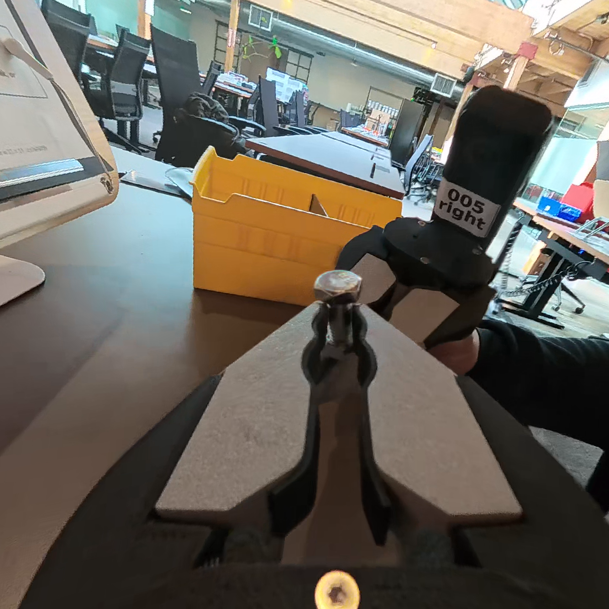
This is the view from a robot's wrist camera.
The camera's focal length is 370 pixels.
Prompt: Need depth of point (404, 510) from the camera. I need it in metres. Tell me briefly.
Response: Somewhere near 0.062 m.

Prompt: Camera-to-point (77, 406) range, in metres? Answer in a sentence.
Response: It's 0.226 m away.

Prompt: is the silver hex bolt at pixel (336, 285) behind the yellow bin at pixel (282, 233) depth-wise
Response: Nope

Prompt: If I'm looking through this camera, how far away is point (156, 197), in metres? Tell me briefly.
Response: Roughly 0.611 m from the viewpoint.

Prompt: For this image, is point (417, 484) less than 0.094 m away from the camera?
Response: Yep

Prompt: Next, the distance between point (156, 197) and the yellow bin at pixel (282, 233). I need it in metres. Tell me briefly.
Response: 0.338 m or so.

